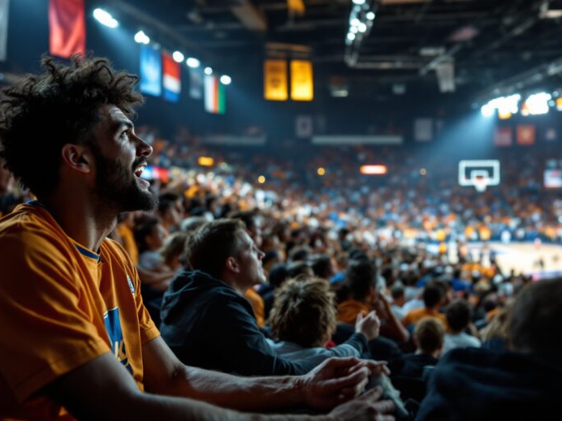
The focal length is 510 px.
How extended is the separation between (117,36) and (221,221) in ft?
47.7

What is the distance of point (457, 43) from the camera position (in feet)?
59.8

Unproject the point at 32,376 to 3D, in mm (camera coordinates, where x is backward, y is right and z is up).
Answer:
(-1052, -520, -349)

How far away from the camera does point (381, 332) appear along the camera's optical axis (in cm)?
443

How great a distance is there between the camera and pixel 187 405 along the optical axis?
1120 mm

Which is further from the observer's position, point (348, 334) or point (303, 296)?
point (348, 334)

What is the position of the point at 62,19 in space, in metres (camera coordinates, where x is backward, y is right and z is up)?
(-9.04, -3.92, 3.45)

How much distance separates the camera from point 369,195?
27864 mm

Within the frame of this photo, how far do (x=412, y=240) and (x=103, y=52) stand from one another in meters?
14.9

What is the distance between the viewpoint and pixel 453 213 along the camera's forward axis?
2626 cm

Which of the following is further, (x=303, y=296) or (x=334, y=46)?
(x=334, y=46)

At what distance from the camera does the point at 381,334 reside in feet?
14.4

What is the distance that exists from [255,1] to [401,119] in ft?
52.9

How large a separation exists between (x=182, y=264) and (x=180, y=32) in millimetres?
15298

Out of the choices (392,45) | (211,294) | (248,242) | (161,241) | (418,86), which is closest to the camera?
(211,294)

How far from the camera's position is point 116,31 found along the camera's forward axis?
50.0 ft

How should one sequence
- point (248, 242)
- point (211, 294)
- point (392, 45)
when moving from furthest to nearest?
point (392, 45) > point (248, 242) > point (211, 294)

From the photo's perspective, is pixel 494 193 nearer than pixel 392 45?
No

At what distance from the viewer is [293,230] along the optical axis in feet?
37.7

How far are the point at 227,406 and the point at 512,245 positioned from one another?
2444 cm

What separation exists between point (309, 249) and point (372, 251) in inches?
267

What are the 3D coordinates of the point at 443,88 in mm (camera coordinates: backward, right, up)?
(-17640, 5647, 4255)

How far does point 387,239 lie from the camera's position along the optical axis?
20.7 metres
